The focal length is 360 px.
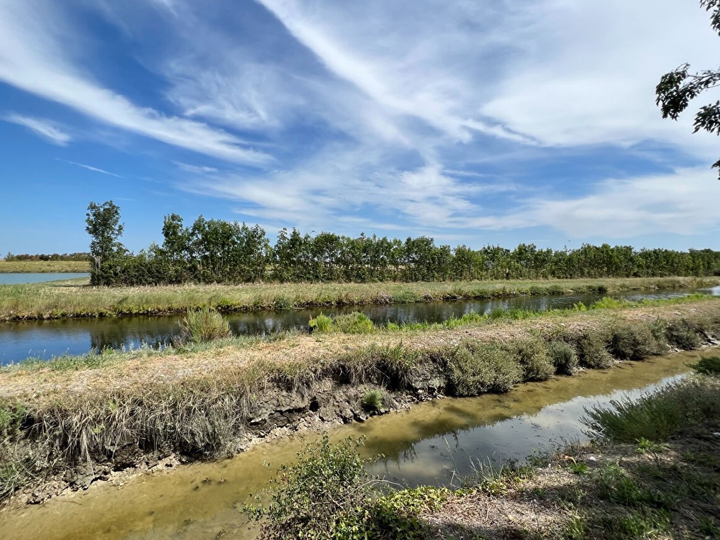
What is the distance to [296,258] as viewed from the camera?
44814mm

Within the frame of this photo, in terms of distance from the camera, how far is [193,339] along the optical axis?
11.8 meters

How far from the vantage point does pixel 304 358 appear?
8.90 meters

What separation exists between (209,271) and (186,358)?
33883mm

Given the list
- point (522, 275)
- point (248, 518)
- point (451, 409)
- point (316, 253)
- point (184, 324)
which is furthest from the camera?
point (522, 275)

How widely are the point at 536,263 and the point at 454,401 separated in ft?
200

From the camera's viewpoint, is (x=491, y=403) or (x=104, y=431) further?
(x=491, y=403)

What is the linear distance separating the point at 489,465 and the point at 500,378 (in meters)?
5.20

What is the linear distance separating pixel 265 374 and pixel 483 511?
5.06m

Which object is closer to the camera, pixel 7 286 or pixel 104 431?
pixel 104 431

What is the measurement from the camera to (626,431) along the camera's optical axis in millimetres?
6449

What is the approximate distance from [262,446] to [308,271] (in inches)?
1529

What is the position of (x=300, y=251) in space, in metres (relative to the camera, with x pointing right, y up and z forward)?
(-7.85, 2.19, 44.71)

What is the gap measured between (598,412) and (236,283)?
38727mm

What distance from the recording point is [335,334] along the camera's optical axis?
12.0 m

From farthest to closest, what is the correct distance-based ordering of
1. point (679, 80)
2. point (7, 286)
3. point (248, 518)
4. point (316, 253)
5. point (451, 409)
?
point (316, 253), point (7, 286), point (451, 409), point (679, 80), point (248, 518)

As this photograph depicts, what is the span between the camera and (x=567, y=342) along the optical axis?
1317 cm

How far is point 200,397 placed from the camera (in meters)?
6.56

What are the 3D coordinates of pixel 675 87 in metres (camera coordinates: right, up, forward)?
(5.53, 3.23, 6.93)

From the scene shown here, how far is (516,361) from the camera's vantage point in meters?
11.3

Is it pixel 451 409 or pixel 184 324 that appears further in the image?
pixel 184 324

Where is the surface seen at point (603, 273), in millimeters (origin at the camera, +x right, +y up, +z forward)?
(44558, -835, 71314)

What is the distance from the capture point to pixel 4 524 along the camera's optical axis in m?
4.48
